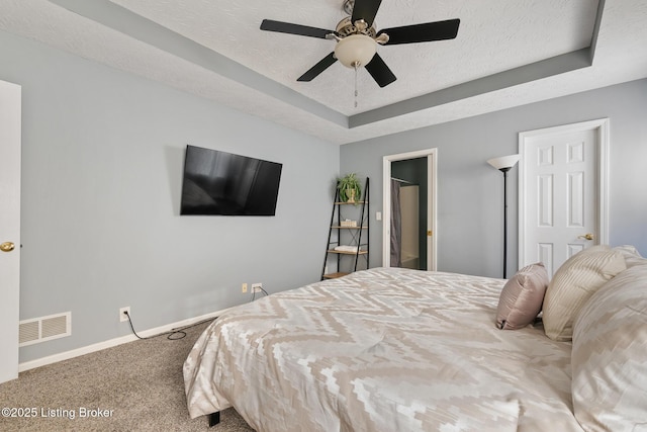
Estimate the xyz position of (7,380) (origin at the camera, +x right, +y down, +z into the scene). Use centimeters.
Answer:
(-211, 110, 190)

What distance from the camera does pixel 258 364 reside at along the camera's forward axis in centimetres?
120

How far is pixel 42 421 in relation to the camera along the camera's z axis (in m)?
1.55

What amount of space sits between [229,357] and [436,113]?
3.35 meters

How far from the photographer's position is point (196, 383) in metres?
1.42

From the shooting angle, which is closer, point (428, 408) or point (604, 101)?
point (428, 408)

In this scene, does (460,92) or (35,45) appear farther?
(460,92)

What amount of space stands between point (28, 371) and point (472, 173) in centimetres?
454

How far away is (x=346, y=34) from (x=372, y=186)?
8.98 feet

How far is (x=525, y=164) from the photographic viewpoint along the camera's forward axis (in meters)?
3.18

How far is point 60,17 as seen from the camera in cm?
185

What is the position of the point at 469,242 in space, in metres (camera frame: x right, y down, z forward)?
(1.82, 0.33, 3.54)

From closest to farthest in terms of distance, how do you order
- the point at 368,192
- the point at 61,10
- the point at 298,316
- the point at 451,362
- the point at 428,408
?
the point at 428,408
the point at 451,362
the point at 298,316
the point at 61,10
the point at 368,192

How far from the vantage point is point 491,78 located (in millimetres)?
2861

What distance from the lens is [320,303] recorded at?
169 centimetres

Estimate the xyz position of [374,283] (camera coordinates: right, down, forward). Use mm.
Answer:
(382, 507, 2127)

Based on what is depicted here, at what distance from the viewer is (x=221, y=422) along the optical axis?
155cm

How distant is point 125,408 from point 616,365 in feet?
7.29

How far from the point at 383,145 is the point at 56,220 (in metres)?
3.80

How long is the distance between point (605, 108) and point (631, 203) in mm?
940

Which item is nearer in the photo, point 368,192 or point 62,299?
point 62,299

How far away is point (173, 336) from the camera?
2.67 m

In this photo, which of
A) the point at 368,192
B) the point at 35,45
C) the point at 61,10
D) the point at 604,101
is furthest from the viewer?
the point at 368,192
